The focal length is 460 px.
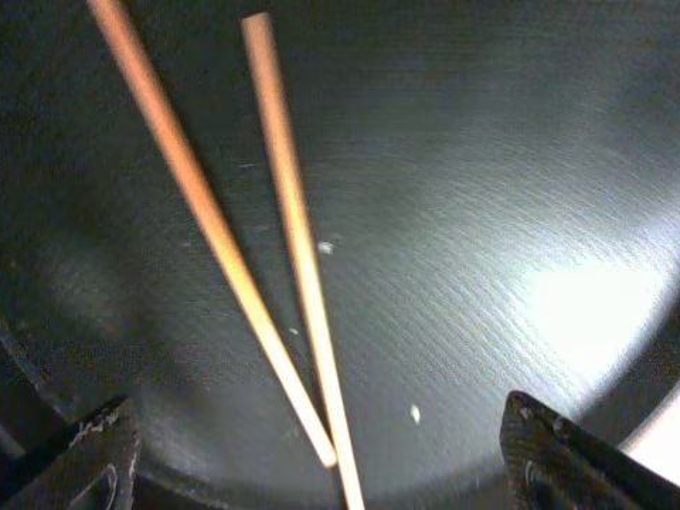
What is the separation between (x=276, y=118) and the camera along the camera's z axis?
0.572ft

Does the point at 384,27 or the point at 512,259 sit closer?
the point at 384,27

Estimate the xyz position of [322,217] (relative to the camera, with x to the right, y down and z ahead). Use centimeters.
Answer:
(-0.7, -1.5, 19.0)

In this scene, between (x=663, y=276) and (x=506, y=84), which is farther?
(x=663, y=276)

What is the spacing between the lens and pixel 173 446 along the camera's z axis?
20.7 centimetres

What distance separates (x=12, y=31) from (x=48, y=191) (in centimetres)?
5.4

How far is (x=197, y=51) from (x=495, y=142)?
0.404 ft

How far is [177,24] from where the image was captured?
15.9cm

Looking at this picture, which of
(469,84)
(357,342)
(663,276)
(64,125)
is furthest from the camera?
(663,276)

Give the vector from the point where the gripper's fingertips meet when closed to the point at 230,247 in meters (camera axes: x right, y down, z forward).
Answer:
(-0.040, -0.037, 0.087)

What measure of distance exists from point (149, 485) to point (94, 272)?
0.338 feet

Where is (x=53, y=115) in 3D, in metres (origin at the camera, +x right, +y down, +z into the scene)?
(-0.102, -0.050, 0.159)

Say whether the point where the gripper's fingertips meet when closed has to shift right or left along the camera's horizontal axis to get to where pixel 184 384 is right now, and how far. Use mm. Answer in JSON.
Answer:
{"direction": "left", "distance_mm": 64}

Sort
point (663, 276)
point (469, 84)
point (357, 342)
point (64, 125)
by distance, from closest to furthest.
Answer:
1. point (64, 125)
2. point (469, 84)
3. point (357, 342)
4. point (663, 276)

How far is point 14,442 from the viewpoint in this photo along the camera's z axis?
6.70 inches

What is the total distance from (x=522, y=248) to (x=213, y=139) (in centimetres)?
14.3

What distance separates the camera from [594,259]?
0.22m

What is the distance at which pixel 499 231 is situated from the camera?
0.21 meters

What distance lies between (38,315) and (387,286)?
0.14 m

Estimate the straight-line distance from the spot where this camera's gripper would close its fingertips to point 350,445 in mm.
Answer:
144

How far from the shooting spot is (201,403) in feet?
0.67

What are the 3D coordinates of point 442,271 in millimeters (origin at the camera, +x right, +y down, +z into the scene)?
(46, 7, 208)

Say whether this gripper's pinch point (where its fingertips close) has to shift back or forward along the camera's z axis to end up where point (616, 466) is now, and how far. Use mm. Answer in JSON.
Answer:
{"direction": "back", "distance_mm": 30}

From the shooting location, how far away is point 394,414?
22.6cm

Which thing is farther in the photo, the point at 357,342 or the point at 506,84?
the point at 357,342

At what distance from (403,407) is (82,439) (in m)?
0.17

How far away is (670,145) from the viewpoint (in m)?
0.21
